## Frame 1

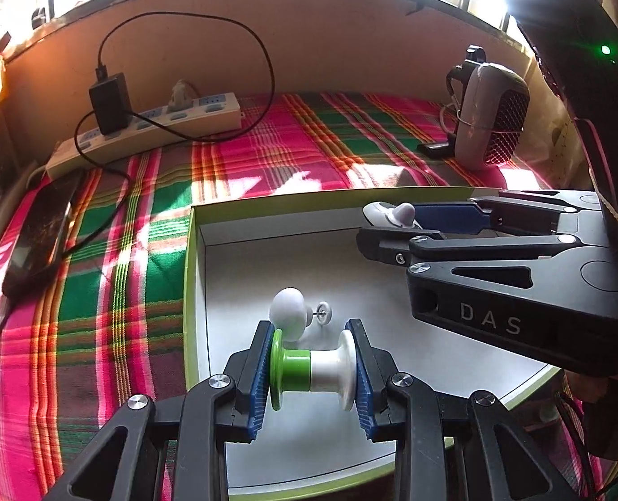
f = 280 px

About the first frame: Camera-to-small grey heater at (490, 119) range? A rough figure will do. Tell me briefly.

It's about 0.22 m away.

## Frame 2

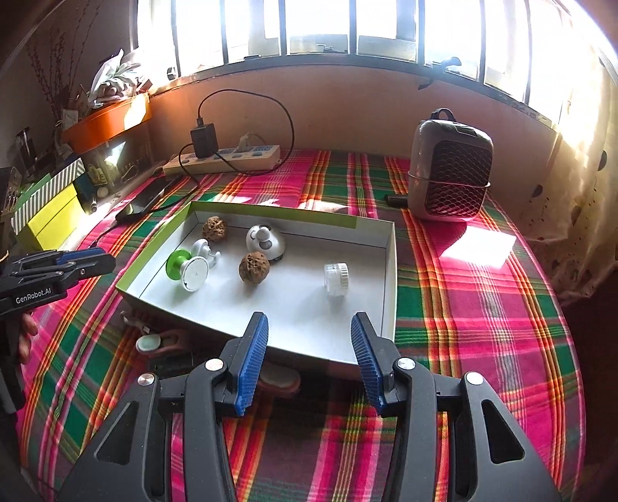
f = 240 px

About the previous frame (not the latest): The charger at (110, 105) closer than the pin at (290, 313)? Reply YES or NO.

NO

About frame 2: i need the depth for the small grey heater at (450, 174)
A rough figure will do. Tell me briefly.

About 0.23 m from the camera.

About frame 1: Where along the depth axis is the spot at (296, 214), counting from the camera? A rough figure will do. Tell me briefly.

It's about 0.17 m away.

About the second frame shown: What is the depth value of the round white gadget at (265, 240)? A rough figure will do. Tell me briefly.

Maybe 0.23 m.

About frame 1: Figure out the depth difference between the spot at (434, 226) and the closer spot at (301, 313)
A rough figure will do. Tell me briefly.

Around 0.03 m, I think.

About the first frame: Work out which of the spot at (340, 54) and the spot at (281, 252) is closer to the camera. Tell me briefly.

The spot at (281, 252) is in front.

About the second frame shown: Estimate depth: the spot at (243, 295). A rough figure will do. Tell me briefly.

Close to 0.21 m.

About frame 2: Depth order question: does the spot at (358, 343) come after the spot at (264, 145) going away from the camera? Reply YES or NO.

NO

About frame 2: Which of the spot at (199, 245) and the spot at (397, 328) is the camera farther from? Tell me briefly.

That would be the spot at (199, 245).

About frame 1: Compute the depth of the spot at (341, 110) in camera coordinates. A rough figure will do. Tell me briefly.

The spot at (341, 110) sits about 0.35 m away.

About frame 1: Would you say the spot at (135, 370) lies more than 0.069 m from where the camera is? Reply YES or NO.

YES

